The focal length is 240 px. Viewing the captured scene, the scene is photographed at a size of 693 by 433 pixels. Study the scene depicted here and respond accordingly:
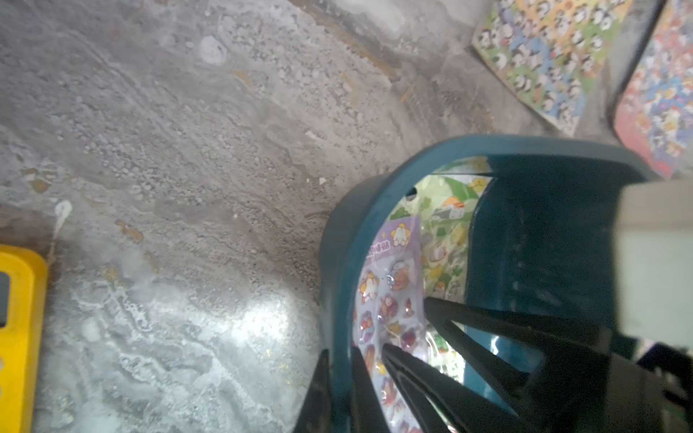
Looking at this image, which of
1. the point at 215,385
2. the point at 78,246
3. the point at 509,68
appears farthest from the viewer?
the point at 509,68

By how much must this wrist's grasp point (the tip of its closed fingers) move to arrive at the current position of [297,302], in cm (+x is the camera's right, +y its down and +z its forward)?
(-2.4, -0.9, 3.9)

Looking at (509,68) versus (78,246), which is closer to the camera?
(78,246)

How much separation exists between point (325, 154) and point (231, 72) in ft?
0.175

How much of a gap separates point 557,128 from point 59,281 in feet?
0.948

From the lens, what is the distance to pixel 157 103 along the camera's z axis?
101 mm

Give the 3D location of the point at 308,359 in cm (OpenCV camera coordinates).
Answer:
(-1.9, 7.5, 14.2)

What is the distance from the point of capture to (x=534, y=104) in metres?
0.157

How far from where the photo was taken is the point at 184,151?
107 millimetres

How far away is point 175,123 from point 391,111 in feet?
0.339

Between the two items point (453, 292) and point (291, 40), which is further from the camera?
point (453, 292)

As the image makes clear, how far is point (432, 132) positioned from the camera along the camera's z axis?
0.141 meters

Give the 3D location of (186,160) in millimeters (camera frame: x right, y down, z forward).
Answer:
(-68, -25, 107)

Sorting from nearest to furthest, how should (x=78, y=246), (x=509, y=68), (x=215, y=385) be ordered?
(x=78, y=246)
(x=215, y=385)
(x=509, y=68)

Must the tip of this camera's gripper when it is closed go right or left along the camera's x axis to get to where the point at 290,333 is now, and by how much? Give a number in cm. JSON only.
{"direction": "left", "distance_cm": 2.8}

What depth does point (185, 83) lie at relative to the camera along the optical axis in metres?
0.103

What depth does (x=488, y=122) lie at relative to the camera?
0.497 feet

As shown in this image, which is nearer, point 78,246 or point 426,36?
point 78,246

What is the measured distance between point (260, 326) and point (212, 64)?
119 millimetres

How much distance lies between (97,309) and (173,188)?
6.0cm

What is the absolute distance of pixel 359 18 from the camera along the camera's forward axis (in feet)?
0.390

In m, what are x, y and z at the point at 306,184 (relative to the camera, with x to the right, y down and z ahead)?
(-0.017, -0.018, 0.125)

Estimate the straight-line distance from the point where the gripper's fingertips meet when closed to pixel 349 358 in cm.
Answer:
2.7

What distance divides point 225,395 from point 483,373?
0.134 m

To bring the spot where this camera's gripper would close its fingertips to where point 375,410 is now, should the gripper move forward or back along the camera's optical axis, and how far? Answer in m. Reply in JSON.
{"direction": "back", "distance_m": 0.031}

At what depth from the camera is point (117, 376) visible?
11.4cm

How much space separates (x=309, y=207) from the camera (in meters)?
0.127
